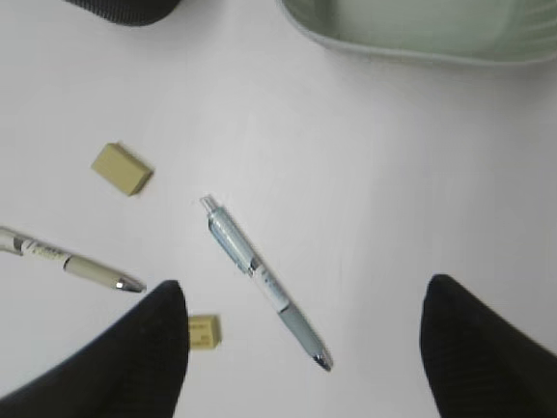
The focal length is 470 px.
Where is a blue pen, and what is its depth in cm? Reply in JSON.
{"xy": [265, 280], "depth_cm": 32.1}
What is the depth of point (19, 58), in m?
0.313
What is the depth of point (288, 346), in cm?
33.2
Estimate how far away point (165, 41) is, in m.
0.302
